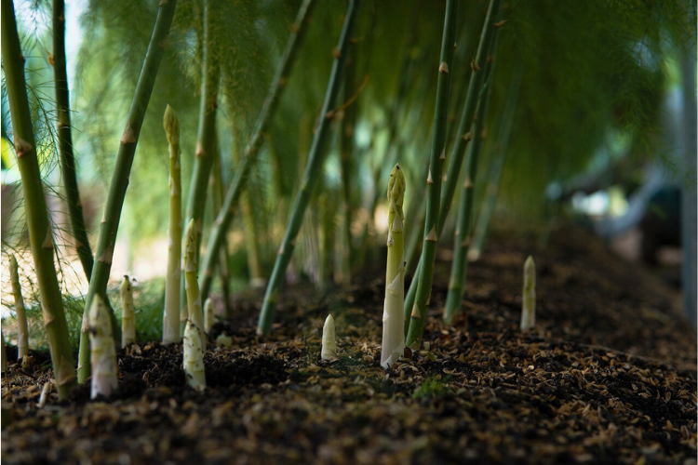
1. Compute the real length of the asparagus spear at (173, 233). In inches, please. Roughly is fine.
8
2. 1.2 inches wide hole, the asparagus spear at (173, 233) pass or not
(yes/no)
yes
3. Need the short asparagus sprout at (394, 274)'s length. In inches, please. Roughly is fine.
6
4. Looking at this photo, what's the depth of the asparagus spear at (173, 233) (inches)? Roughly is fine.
24
